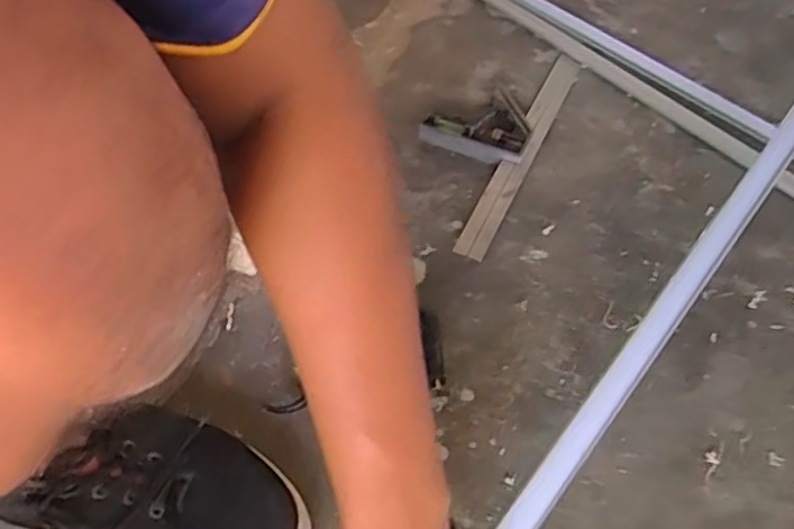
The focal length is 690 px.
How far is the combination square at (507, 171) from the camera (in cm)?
67.1
